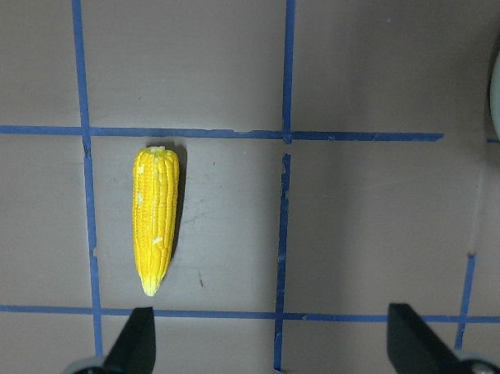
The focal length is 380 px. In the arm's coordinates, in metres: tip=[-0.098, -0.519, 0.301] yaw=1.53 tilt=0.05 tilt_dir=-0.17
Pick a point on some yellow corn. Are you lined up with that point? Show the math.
Yellow corn: at (155, 217)
Going straight down, the gripper lands at: (251, 183)
Error right in the picture ~ -0.109 m
Error up in the picture ~ -0.027 m
Picture right, in the arm's axes = (cos(yaw), sin(yaw)) = (cos(1.53), sin(1.53)) = (0.041, 0.999)
Picture up, in the arm's axes = (-sin(yaw), cos(yaw)) = (-0.999, 0.041)
Move = error right * picture right + error up * picture up = -0.109 * (0.041, 0.999) + (-0.027) * (-0.999, 0.041) = (0.023, -0.110) m
New position = tip + move = (-0.098, -0.519) + (0.023, -0.110) = (-0.075, -0.629) m
Distance to move = sqrt(0.023**2 + (-0.110)**2) = 0.112 m
Lined up (within 0.02 m)? 0.112 >= 0.02, so no
